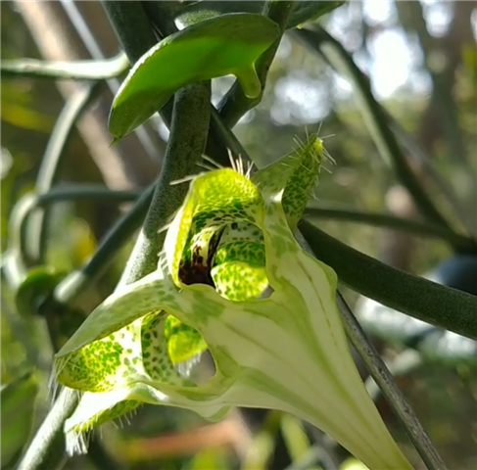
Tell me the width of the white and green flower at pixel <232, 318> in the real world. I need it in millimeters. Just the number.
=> 33
